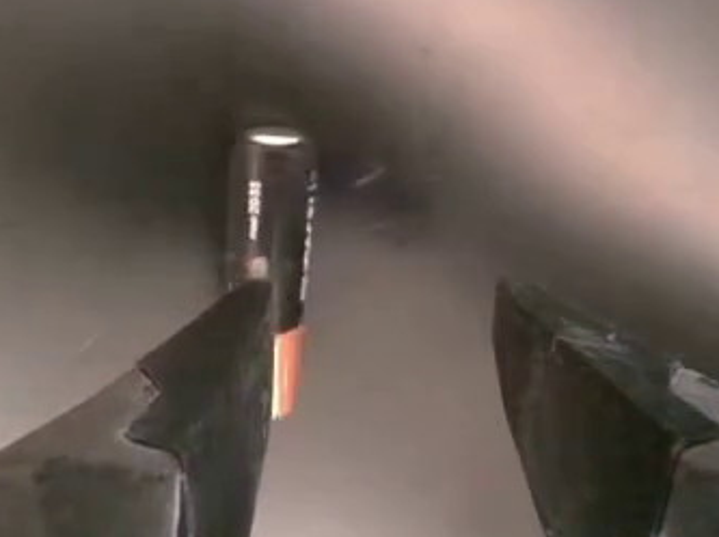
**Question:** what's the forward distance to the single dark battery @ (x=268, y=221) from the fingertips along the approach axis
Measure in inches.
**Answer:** 0.5 inches

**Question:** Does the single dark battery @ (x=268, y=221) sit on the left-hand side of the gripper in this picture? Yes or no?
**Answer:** yes

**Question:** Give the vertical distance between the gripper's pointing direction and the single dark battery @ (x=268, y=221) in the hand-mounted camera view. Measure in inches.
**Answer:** 0.4 inches up

